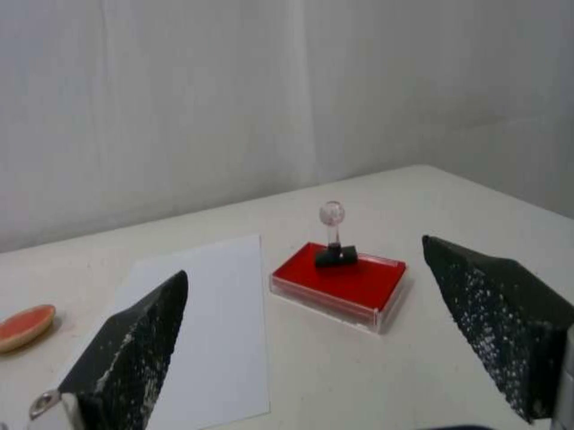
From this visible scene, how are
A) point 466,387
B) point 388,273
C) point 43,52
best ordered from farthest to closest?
1. point 43,52
2. point 388,273
3. point 466,387

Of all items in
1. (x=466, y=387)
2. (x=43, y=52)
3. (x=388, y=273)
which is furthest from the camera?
(x=43, y=52)

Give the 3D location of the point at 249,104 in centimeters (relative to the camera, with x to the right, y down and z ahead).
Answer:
(-7.9, -17.2, 59.6)

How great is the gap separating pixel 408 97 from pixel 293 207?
0.322 metres

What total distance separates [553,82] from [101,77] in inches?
36.43

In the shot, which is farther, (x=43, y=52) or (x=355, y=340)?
(x=43, y=52)

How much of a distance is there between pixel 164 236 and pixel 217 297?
0.766ft

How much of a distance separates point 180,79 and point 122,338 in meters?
0.567

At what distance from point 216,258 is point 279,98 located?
0.303m

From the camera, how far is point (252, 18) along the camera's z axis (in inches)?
22.01

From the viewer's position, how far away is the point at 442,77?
0.625 m

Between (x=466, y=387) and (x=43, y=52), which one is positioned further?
(x=43, y=52)

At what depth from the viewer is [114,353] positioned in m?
0.076

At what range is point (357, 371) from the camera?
8.96 inches

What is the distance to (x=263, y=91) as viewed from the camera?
0.593 meters

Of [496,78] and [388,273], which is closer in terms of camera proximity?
[388,273]

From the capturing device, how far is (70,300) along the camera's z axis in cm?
38.6

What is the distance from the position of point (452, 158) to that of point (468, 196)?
248mm

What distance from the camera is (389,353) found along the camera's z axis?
9.31 inches

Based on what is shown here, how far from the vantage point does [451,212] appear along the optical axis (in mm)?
425

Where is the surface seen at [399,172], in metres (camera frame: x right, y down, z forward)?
(0.238, -0.071, 0.618)

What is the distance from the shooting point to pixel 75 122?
22.39 inches

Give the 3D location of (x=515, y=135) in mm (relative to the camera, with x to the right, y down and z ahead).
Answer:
(516, -139, 651)
